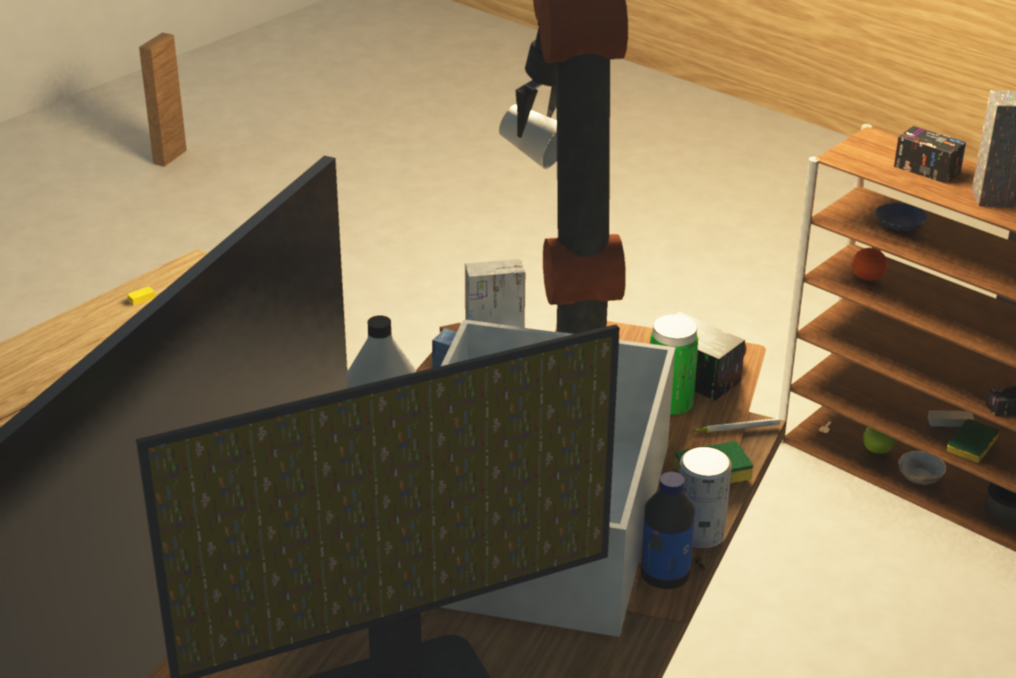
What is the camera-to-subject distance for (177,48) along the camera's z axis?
224.99 inches

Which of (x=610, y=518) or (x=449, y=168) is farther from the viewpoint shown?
(x=449, y=168)

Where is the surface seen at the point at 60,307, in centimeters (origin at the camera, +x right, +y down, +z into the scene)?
(-118.0, -8.3, 433.4)

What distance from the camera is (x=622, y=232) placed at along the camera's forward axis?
469.5cm

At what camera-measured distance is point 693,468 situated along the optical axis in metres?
2.103

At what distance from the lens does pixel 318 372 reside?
263.1 cm

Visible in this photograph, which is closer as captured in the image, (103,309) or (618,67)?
(103,309)

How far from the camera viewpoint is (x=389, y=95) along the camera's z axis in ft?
17.911

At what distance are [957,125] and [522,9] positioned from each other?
1731 mm

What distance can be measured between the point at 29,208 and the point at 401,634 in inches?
128.67

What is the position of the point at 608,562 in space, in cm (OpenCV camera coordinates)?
(12.0, 26.6, 195.8)

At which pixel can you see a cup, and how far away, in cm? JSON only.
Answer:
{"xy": [533, 136], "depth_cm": 275.8}

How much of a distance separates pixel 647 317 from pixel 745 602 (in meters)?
1.110

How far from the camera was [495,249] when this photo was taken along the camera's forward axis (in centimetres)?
460.6

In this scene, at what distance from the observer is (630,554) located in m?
2.018

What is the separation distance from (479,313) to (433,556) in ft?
2.202

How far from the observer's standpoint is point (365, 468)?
1707 mm

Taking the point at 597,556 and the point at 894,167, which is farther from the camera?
the point at 894,167

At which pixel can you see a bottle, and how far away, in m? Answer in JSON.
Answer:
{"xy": [667, 534], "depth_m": 2.042}
